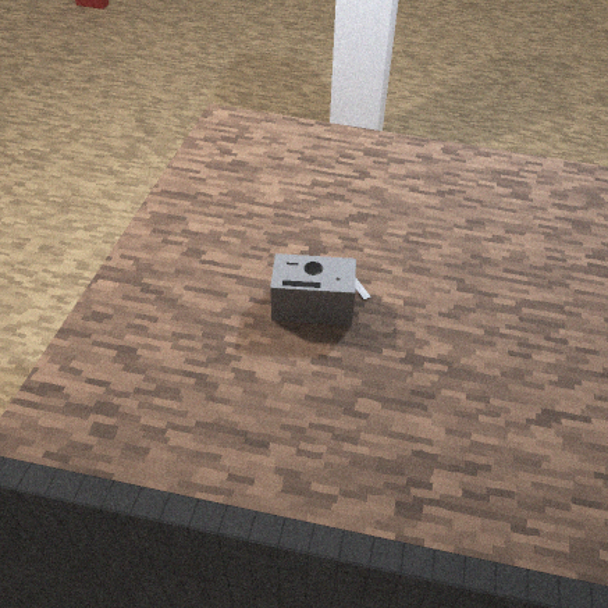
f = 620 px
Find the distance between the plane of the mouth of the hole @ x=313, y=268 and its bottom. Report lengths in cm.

roughly 1.6 cm

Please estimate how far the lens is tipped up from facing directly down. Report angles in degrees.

roughly 42°

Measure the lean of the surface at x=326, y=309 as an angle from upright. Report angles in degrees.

roughly 0°

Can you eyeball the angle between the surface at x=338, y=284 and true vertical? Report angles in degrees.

roughly 89°

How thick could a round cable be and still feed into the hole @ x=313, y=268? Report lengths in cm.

roughly 3.0 cm

